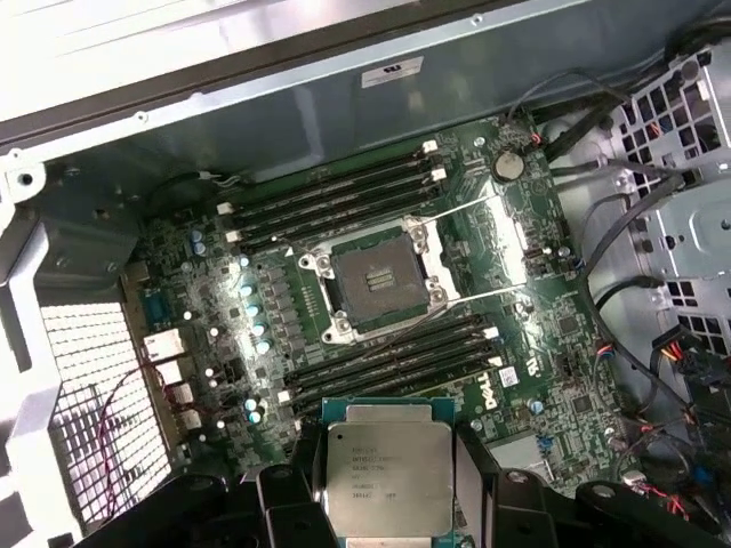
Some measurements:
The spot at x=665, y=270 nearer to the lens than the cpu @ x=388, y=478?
no
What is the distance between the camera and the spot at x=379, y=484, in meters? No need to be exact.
0.15
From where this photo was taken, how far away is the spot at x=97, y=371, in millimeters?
231
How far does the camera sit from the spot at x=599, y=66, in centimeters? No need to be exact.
30
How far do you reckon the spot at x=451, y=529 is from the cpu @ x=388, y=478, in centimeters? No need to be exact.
3
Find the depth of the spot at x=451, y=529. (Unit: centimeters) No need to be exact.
15
